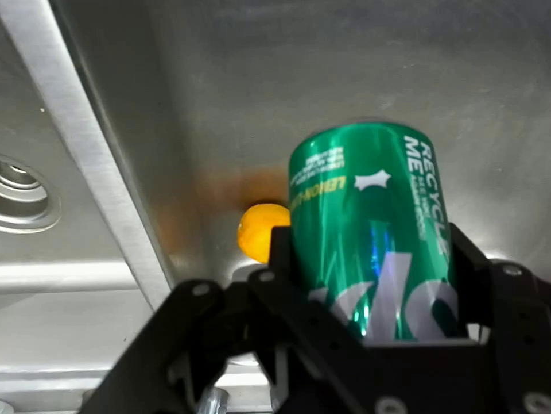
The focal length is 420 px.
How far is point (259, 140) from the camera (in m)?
0.372
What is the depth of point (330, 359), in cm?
8.2
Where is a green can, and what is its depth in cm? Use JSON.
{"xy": [367, 207], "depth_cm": 13.1}
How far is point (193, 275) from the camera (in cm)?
37.1
